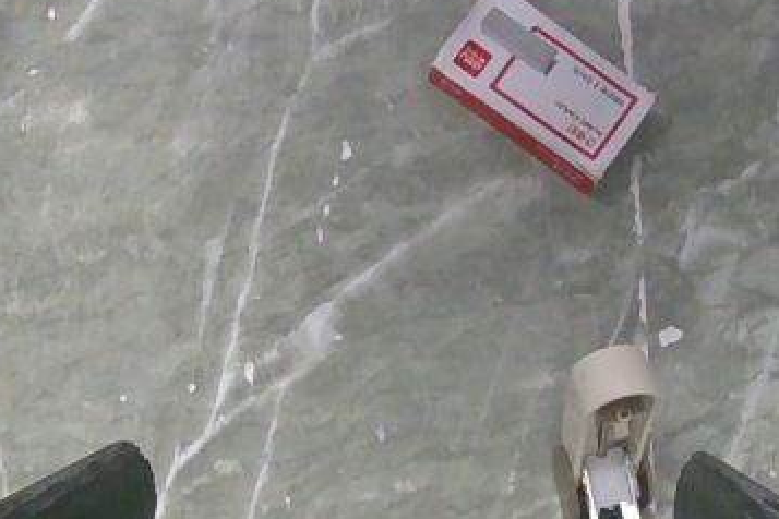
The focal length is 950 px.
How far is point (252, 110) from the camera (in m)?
0.324
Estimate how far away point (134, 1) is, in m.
0.323
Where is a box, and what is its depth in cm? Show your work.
Pixel: (524, 77)
Edge pixels: (459, 27), (623, 147)
Span in the image = √((623 - 459)² + (147 - 27)²) = 203 px
Physical span ≈ 6.8 cm
Depth = focal length · physical span / span in the image = 950 · 6.8 / 203 = 31.8 cm
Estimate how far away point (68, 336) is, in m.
0.317
